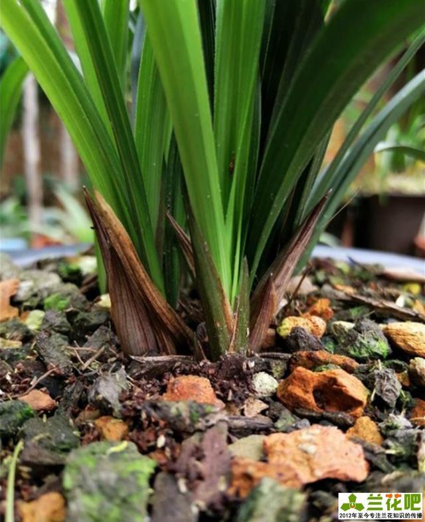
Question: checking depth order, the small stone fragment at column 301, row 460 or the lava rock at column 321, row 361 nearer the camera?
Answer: small stone fragment

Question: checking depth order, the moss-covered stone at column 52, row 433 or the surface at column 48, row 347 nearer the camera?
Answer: moss-covered stone at column 52, row 433

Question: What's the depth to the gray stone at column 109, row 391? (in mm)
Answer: 187

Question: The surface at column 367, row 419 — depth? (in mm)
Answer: 190

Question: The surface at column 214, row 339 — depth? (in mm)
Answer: 202

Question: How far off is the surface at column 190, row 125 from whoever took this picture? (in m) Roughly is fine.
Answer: 0.17

